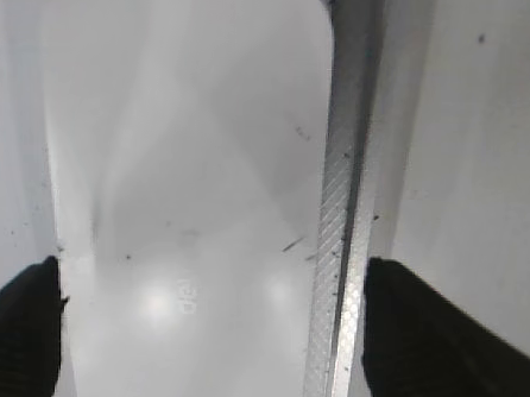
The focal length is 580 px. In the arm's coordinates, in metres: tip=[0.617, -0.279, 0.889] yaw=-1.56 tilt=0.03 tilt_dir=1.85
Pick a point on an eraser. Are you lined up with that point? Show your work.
Eraser: at (189, 237)
Spot straight below the gripper: (210, 258)
Gap right in the image ≈ -0.005 m
Gap up in the image ≈ 0.005 m
Image right, in the arm's axes = (cos(yaw), sin(yaw)) = (cos(-1.56), sin(-1.56)) = (0.011, -1.000)
Image up, in the arm's axes = (-sin(yaw), cos(yaw)) = (1.000, 0.011)
Move = gap right × image right + gap up × image up = -0.005 × (0.011, -1.000) + 0.005 × (1.000, 0.011) = (0.005, 0.005) m
New position = tip + move = (0.617, -0.279) + (0.005, 0.005) = (0.622, -0.274) m
Distance to move = √(0.005² + 0.005²) = 0.007 m
Lined up (within 0.02 m)? 0.007 < 0.02, so yes
